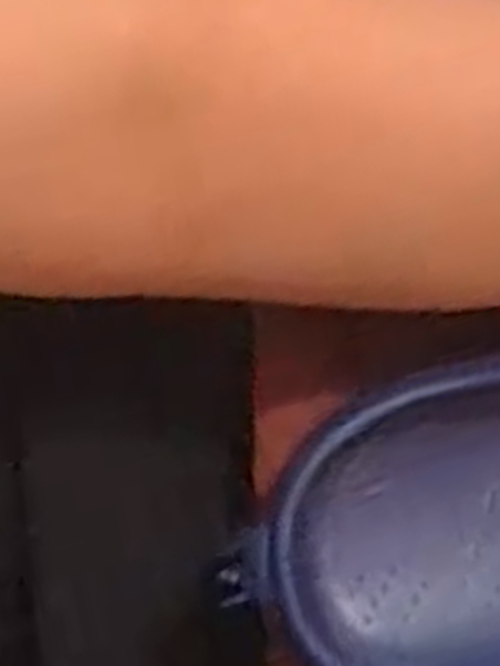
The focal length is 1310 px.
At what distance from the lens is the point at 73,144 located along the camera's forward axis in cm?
28.8

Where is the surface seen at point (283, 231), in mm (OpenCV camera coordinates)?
(8, -25, 316)

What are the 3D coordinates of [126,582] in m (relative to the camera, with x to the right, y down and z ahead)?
(-0.038, 0.078, 0.417)

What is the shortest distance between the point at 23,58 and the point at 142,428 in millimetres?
156

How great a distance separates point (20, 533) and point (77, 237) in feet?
0.439

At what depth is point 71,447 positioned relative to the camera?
1.329ft

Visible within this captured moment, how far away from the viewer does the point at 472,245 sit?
323mm

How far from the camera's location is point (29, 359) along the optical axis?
394mm

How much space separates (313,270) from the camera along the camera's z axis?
0.330 m

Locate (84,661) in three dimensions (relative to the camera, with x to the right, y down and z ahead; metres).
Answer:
(-0.051, 0.101, 0.416)

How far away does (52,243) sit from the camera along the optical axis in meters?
0.307

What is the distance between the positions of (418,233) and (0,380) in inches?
5.59

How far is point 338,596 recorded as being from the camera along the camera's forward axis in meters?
0.350

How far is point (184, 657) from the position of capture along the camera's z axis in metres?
0.420

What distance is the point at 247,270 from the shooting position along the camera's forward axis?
12.92 inches

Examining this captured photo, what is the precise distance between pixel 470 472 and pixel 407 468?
0.70 inches
